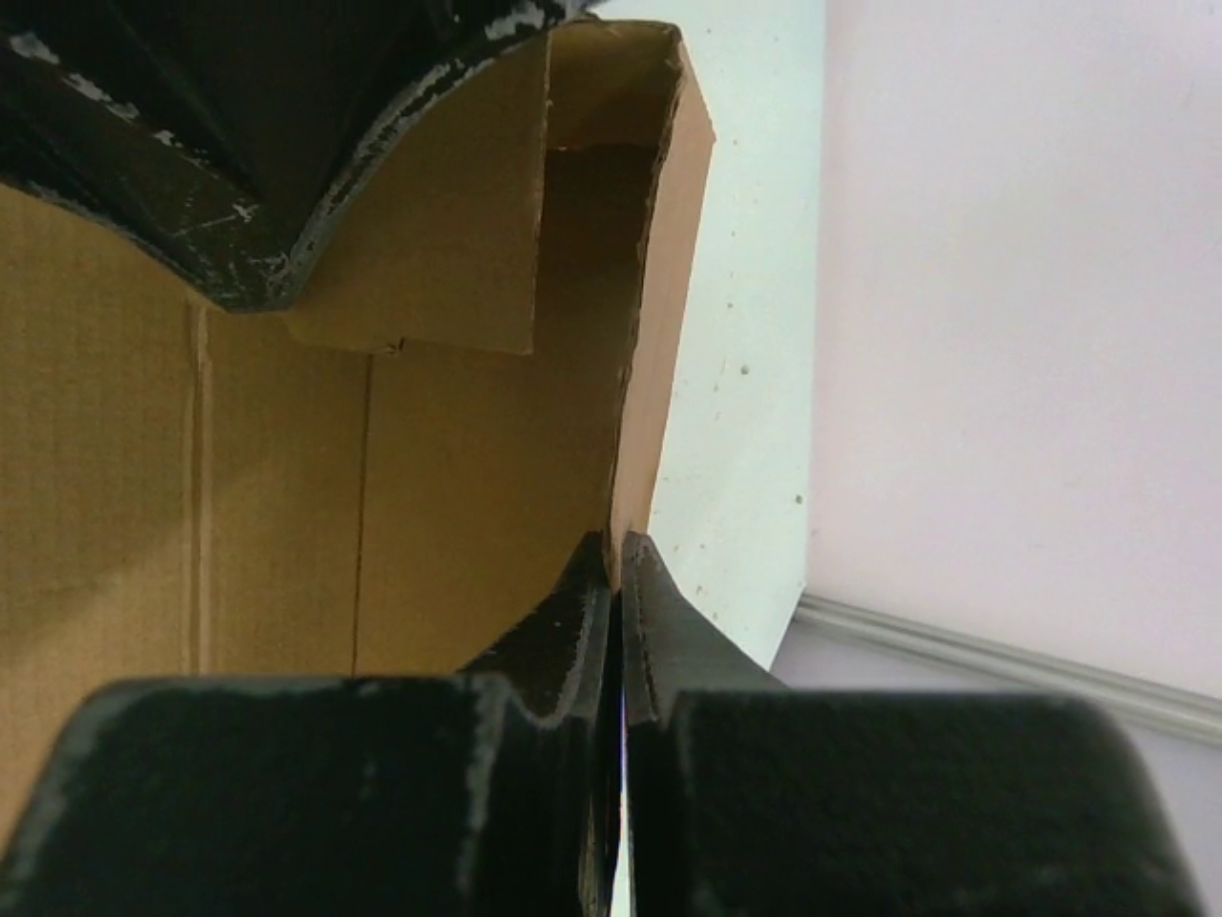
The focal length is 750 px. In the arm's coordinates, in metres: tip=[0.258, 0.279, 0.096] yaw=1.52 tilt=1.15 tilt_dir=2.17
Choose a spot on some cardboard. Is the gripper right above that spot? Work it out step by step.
Cardboard: at (235, 497)
Where the gripper would land: (260, 467)
Error right in the picture ≈ -0.008 m
Error up in the picture ≈ -0.006 m
Picture right, in the arm's axes = (cos(yaw), sin(yaw)) = (cos(1.52), sin(1.52)) = (0.051, 0.999)
Picture up, in the arm's axes = (-sin(yaw), cos(yaw)) = (-0.999, 0.051)
Move = error right * picture right + error up * picture up = -0.008 * (0.051, 0.999) + (-0.006) * (-0.999, 0.051) = (0.006, -0.008) m
Goal = tip + move = (0.258, 0.279) + (0.006, -0.008) = (0.264, 0.271) m
Distance to move = sqrt(0.006^2 + (-0.008)^2) = 0.010 m
Lined up (within 0.02 m)? 0.010 < 0.02, so yes
